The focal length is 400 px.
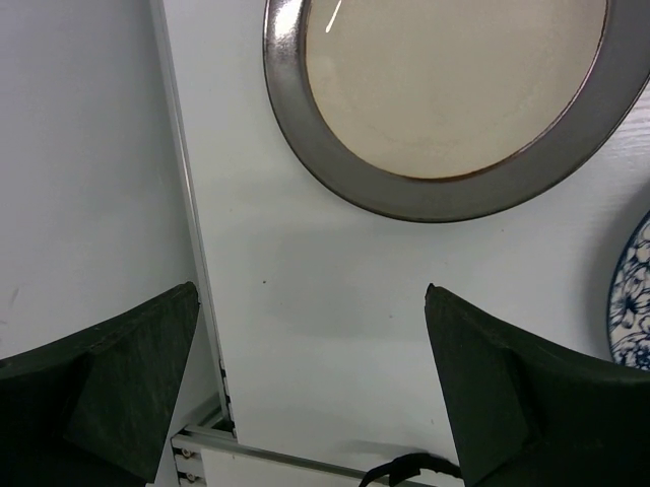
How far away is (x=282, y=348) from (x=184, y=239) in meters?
0.200

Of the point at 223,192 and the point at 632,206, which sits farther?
the point at 223,192

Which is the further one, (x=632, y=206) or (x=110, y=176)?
(x=110, y=176)

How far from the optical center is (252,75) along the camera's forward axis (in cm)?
30.8

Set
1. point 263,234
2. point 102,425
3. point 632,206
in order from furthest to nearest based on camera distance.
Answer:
point 263,234, point 632,206, point 102,425

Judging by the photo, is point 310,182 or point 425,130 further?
point 310,182

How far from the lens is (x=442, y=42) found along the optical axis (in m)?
0.249

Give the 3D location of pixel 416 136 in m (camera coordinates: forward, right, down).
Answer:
(0.266, 0.059, -0.072)

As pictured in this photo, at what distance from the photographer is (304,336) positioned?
0.336 metres

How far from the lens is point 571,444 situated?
0.063 metres

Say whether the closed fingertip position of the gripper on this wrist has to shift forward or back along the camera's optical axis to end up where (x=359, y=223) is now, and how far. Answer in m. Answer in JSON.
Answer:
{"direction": "forward", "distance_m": 0.146}

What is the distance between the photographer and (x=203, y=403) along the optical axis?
466 mm

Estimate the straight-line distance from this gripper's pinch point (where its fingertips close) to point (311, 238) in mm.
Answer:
167

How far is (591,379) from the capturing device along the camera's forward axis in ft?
0.191

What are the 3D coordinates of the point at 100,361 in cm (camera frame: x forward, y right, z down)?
(8.5, -4.9, 2.5)

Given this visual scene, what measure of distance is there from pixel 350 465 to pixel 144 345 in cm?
29.7

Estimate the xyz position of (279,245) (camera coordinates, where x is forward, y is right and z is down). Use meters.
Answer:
(0.328, -0.040, 0.001)

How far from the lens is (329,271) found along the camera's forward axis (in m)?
0.314

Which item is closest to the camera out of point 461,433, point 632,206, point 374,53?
point 461,433

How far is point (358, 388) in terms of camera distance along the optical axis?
0.324 m

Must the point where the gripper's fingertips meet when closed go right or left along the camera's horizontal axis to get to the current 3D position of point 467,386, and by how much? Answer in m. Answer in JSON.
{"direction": "right", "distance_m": 0.044}

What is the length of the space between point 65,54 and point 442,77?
0.334 m

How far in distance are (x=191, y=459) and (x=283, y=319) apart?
22.0cm

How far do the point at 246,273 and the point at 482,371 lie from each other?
0.276 meters

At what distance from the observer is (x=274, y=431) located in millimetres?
371

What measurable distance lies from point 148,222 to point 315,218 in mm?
221

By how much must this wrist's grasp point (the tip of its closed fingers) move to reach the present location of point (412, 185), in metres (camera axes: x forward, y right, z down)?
(0.104, 0.060, -0.056)
